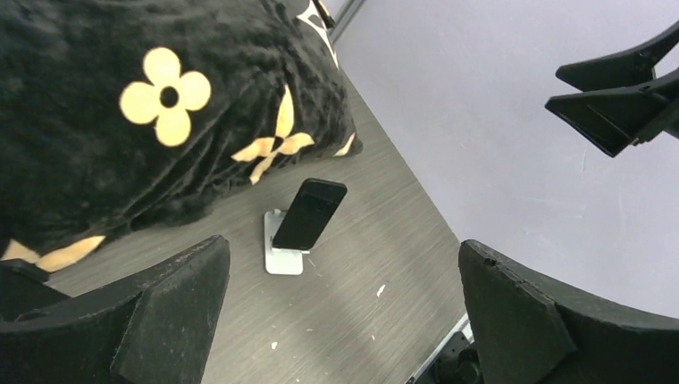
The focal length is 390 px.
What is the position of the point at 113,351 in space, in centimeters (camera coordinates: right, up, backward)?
(-4.4, -3.1, -7.6)

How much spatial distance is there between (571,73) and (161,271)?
1.602 feet

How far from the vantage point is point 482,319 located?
0.12 metres

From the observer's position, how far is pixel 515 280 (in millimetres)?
96

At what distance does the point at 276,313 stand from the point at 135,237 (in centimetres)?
23.7

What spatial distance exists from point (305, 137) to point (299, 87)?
0.08 meters

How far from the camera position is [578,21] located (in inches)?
25.39

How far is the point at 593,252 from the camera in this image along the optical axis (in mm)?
755

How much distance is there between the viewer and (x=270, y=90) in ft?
1.81

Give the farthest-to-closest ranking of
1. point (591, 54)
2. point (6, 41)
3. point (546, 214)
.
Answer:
point (546, 214) → point (591, 54) → point (6, 41)

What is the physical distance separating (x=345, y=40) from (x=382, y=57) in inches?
4.79

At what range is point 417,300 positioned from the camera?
0.77 meters

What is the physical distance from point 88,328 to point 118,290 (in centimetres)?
2.1

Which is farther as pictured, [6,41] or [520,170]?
[520,170]

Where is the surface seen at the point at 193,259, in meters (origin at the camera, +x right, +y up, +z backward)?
(-0.042, -0.020, -0.113)

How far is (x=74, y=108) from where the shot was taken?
1.309ft

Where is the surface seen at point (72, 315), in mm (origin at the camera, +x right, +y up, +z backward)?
(-47, -22, -68)

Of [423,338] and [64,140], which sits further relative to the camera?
[423,338]

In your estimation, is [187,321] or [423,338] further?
[423,338]

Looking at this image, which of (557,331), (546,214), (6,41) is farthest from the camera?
(546,214)

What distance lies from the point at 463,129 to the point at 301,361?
0.58m

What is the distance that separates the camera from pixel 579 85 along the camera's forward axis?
441mm

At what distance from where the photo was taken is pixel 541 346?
3.25 inches
